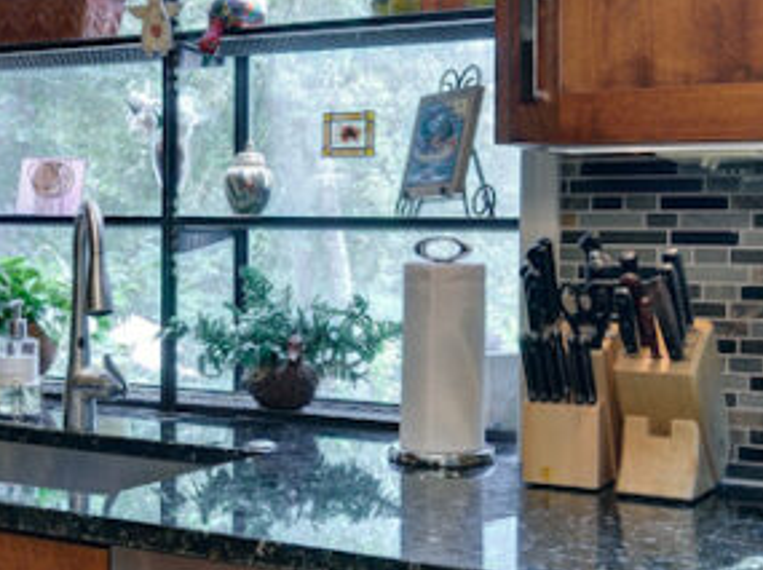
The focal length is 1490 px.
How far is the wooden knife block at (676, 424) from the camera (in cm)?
205.1
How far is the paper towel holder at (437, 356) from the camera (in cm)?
229.1
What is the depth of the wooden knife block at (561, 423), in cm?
210.7
